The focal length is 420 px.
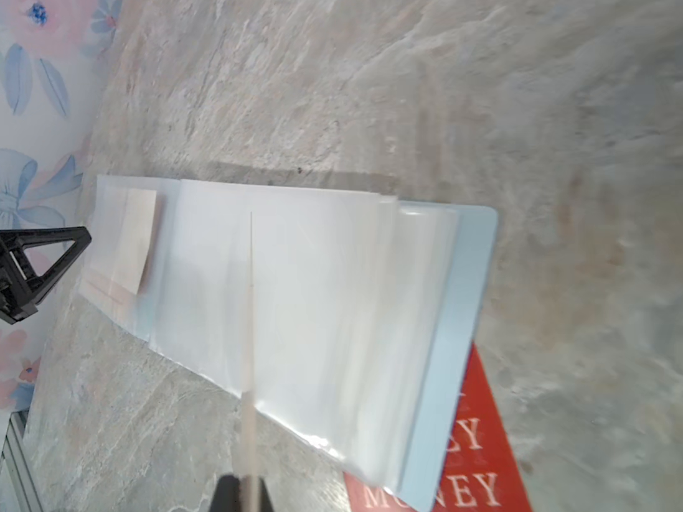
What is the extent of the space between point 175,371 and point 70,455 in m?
0.250

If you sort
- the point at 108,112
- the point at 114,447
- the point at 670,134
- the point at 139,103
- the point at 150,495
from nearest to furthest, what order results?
the point at 670,134 < the point at 150,495 < the point at 114,447 < the point at 139,103 < the point at 108,112

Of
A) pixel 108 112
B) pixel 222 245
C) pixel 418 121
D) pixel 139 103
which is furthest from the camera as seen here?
pixel 108 112

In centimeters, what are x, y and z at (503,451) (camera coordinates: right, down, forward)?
(7.0, 8.3, 21.0)

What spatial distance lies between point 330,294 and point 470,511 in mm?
126

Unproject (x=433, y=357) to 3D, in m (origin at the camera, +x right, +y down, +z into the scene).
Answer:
(0.044, 0.049, 0.232)

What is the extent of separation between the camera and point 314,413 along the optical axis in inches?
10.41

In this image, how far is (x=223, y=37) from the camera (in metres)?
0.378

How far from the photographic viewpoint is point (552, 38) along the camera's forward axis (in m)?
0.223

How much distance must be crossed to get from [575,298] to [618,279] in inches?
0.63

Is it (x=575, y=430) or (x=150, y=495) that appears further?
(x=150, y=495)

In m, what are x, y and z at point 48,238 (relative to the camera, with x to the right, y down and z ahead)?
(-0.276, -0.016, 0.346)

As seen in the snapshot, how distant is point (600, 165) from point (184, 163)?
0.324 m

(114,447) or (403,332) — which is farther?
(114,447)

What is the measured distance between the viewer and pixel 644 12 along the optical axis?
206 mm

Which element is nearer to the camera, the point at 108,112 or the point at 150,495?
the point at 150,495

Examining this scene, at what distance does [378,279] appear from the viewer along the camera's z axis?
0.835 feet

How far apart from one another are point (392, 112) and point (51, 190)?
22.35 inches

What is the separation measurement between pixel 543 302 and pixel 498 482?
0.079 metres

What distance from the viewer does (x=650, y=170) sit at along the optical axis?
0.198 metres

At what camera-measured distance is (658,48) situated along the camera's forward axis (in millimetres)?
202

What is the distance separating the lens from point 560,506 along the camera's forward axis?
197mm

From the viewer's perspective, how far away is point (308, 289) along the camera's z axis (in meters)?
0.281
